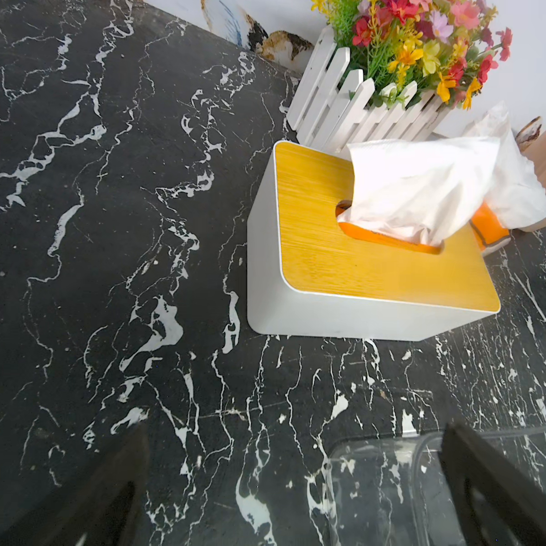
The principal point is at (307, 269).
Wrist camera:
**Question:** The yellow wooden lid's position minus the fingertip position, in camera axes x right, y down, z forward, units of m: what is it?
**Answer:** (0.020, -0.053, 0.115)

